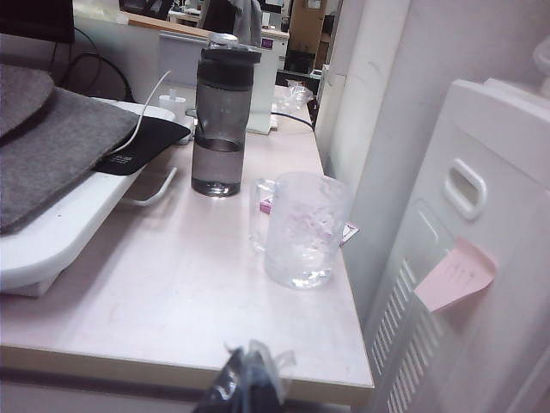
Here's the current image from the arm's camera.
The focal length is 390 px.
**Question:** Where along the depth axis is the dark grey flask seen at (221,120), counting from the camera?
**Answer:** Approximately 0.506 metres.

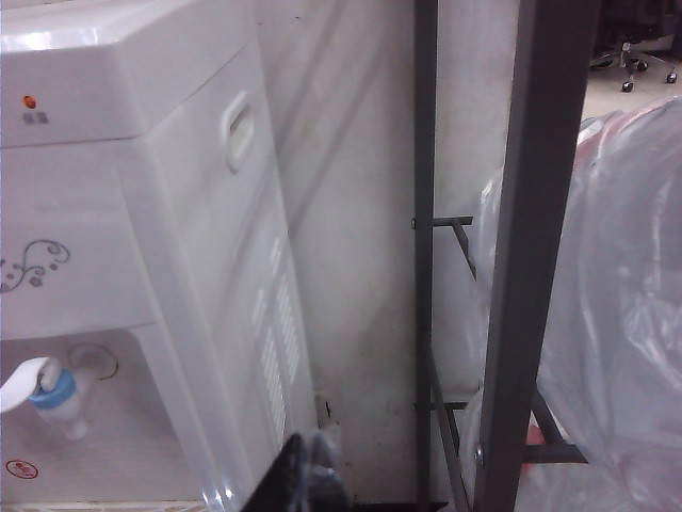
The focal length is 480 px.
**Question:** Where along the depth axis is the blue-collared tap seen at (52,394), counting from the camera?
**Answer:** Approximately 0.281 metres.

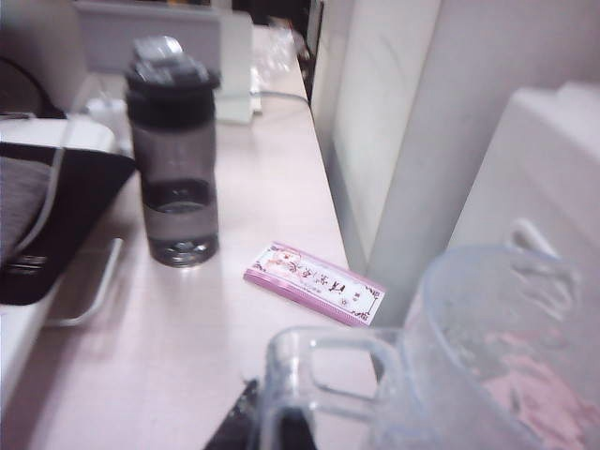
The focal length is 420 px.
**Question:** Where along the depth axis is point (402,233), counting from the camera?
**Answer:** Approximately 0.457 metres.

